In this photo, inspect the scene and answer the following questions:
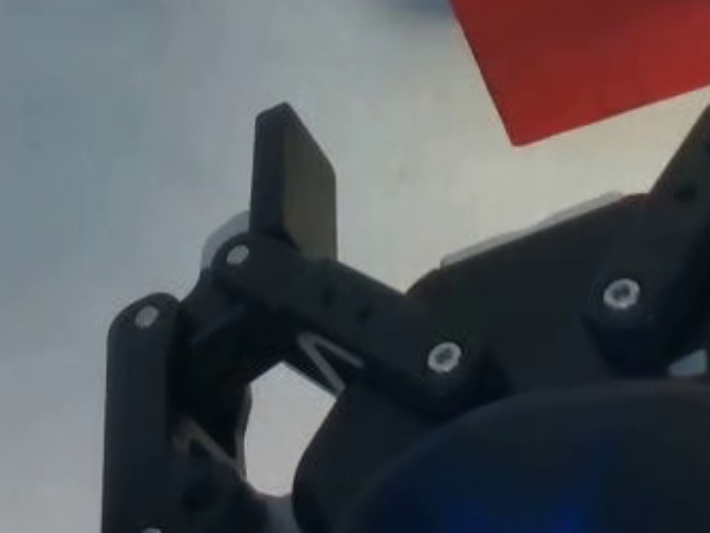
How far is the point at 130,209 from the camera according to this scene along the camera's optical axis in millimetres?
349

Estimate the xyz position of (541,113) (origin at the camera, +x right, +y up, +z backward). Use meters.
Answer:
(0.038, 0.031, -0.262)

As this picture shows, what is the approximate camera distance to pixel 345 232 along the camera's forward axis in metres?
0.357

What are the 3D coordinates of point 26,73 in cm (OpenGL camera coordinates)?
(-8.0, 4.7, -31.5)

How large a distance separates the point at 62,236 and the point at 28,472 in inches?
4.41

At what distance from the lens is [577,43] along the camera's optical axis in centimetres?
24.9

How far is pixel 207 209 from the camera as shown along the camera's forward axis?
349 mm

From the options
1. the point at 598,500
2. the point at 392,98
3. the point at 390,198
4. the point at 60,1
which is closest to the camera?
the point at 598,500

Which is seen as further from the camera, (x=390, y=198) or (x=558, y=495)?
(x=390, y=198)

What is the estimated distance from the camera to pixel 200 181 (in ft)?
1.121

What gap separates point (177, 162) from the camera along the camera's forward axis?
33.7cm

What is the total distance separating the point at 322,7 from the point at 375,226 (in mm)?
74

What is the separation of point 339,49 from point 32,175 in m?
0.090

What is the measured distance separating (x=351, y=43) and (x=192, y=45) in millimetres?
39

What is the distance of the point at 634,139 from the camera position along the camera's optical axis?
0.336 m

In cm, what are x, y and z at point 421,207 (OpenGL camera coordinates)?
(1.8, 1.6, -35.1)

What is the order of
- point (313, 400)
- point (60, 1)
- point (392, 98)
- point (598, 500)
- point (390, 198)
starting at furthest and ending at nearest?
1. point (313, 400)
2. point (390, 198)
3. point (392, 98)
4. point (60, 1)
5. point (598, 500)

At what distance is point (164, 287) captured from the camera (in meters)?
0.370

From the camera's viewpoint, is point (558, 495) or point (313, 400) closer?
point (558, 495)

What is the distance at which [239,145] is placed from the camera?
13.12 inches

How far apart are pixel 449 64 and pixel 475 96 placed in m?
0.012

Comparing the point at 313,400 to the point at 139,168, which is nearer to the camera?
the point at 139,168
